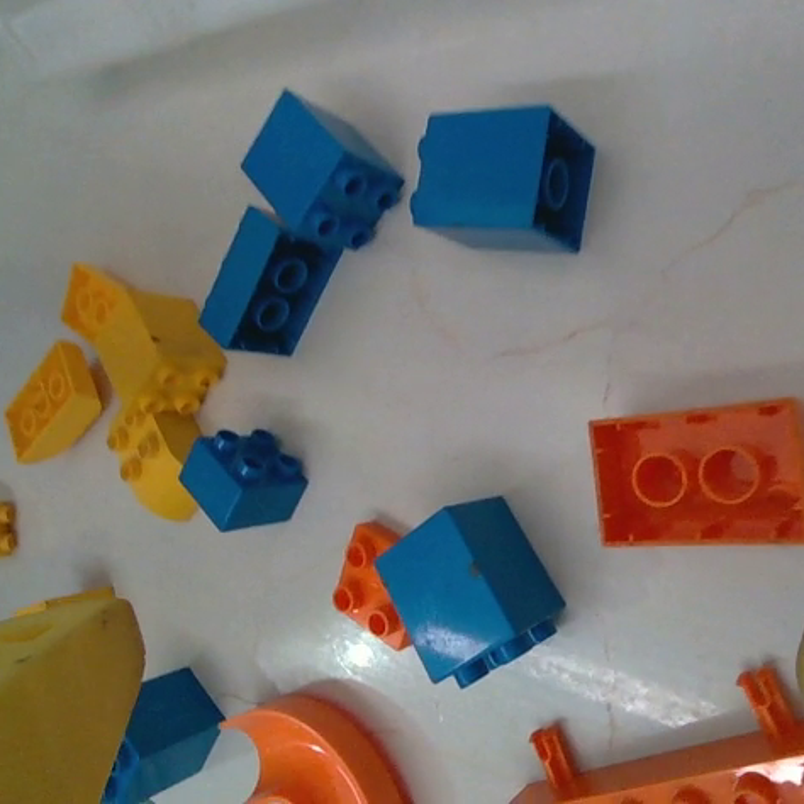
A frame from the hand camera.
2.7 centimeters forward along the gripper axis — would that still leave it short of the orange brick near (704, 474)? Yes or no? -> Yes.
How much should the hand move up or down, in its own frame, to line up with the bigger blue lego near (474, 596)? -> Down 5.3 centimeters.
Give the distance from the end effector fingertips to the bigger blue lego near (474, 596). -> 8.3 centimeters.
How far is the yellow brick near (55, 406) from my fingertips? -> 29.9 centimeters.
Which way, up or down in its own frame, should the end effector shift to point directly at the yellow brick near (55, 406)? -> Down.
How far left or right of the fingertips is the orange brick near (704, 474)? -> Right 5.4 centimeters.
